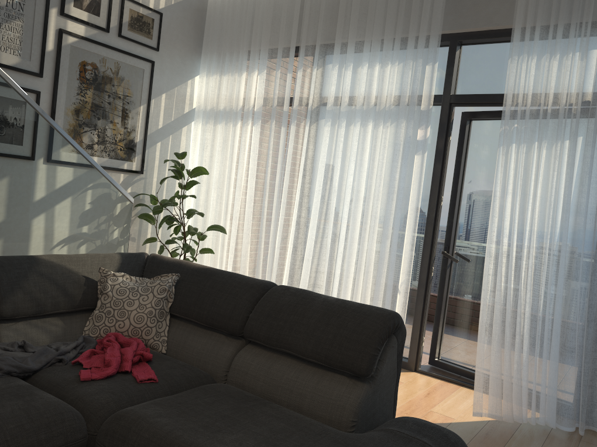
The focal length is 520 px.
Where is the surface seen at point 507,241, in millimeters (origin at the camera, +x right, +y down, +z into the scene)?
(1305, 113, 3237)

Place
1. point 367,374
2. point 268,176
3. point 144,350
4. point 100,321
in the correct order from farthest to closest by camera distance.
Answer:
point 268,176 → point 100,321 → point 144,350 → point 367,374

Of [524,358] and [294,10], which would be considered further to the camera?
[294,10]

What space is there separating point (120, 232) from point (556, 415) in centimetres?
281

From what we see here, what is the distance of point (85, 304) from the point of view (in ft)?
8.20

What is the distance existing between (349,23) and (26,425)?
3.58 m

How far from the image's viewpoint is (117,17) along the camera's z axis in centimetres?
420

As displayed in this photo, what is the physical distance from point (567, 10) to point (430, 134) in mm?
1176

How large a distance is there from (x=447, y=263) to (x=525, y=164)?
1.06 meters

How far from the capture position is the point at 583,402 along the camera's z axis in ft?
9.79

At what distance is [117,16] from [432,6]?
8.10 ft

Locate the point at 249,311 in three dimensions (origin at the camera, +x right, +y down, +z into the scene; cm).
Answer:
(-23, 41, 239)

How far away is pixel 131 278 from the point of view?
8.57 ft

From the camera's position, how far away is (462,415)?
123 inches

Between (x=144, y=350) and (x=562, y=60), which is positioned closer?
(x=144, y=350)

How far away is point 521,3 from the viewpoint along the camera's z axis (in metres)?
3.24

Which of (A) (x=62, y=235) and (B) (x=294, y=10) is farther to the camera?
(B) (x=294, y=10)

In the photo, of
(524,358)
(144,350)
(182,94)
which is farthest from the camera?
(182,94)

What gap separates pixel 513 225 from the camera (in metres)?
3.17

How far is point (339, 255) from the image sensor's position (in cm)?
400

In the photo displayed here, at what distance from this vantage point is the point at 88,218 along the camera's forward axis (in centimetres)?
293

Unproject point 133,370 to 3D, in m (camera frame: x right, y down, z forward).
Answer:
(-0.67, 0.60, 2.10)

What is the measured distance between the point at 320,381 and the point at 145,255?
142 centimetres
